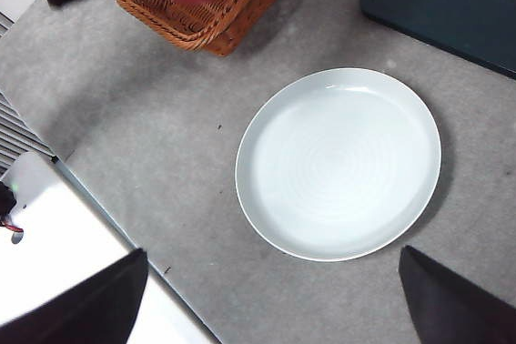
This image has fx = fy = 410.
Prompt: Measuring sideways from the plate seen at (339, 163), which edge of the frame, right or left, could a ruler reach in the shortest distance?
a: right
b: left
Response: a

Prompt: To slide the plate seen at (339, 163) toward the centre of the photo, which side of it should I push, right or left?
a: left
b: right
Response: b

